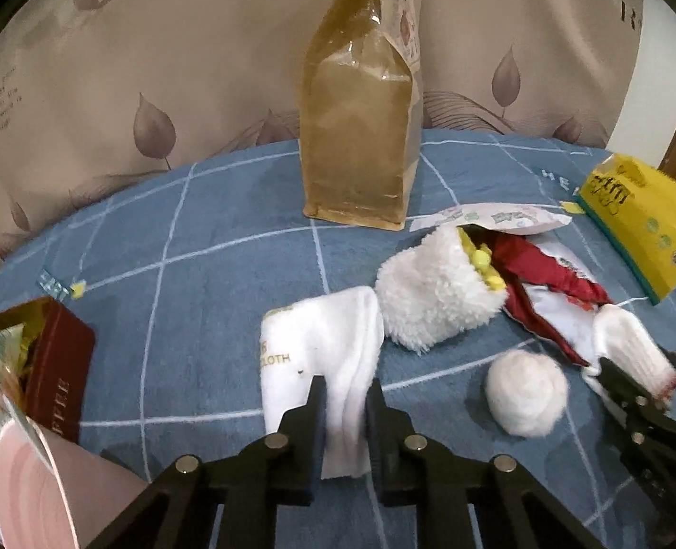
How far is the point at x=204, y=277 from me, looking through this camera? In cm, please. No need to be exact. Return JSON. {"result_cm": 19}
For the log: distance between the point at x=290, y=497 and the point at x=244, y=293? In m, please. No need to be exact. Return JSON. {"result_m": 0.14}
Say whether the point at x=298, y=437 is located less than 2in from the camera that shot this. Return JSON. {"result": false}
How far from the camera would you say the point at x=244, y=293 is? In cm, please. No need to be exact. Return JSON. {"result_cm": 18}
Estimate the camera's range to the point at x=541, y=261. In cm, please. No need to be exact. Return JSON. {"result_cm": 15}
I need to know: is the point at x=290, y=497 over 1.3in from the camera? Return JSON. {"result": true}
